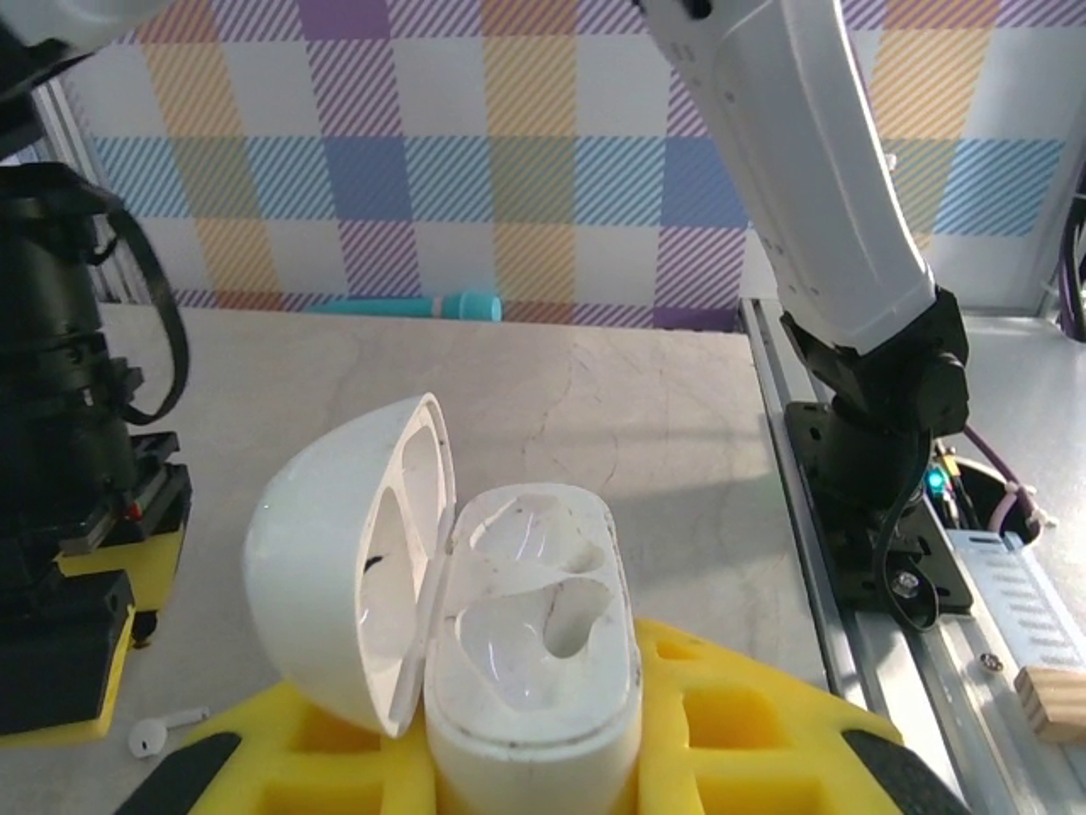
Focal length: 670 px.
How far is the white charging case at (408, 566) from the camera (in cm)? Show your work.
Real size ≈ 4.2 cm
Opposite edges: (279, 473), (638, 731)
Apparent size = √((638 - 279)² + (731 - 473)²) = 442 px
Distance from the camera = focal length × real size / apparent size = 670 × 4.2 / 442 = 6.4 cm
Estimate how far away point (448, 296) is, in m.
0.757
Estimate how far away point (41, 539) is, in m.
0.217
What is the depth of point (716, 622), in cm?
35.8
